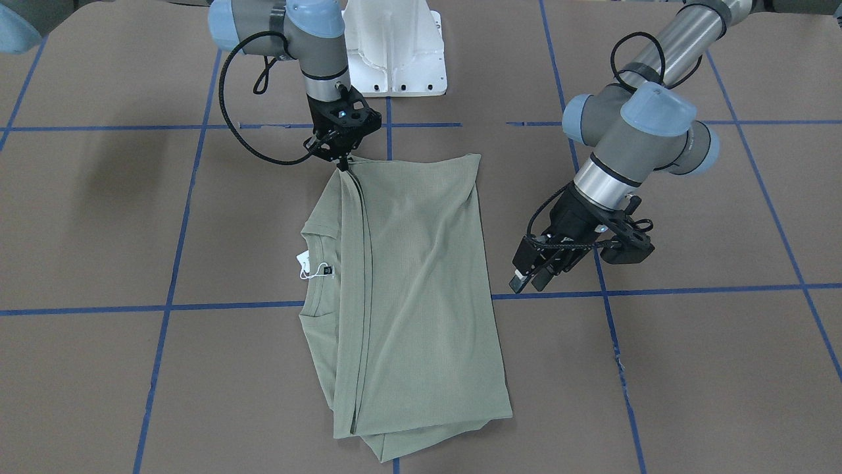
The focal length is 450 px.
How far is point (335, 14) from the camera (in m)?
0.633
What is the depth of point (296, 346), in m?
0.789
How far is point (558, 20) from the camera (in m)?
1.160
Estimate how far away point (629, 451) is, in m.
0.738
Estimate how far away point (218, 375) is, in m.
0.764
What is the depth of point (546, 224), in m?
0.917
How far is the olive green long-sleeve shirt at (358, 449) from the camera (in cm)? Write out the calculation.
Actual span ~ 8.2 cm
Edge pixels: (335, 437), (381, 461)
Apparent span = sqrt((381 - 335)**2 + (461 - 437)**2) = 52 px
Distance = focal length * actual span / apparent span = 450 * 8.2 / 52 = 71.0 cm
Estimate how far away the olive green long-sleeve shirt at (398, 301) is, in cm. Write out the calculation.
Actual span ~ 54.5 cm
Edge pixels: (379, 157), (416, 445)
Apparent span = sqrt((416 - 379)**2 + (445 - 157)**2) = 290 px
Distance = focal length * actual span / apparent span = 450 * 54.5 / 290 = 84.6 cm
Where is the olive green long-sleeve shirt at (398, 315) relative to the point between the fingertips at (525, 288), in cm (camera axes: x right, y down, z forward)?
-20.3, 5.9, 9.3
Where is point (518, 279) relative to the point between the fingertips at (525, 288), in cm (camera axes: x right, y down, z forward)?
-1.8, -1.7, -3.6
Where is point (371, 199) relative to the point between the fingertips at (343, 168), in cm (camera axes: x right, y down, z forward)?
5.7, 6.1, 0.3
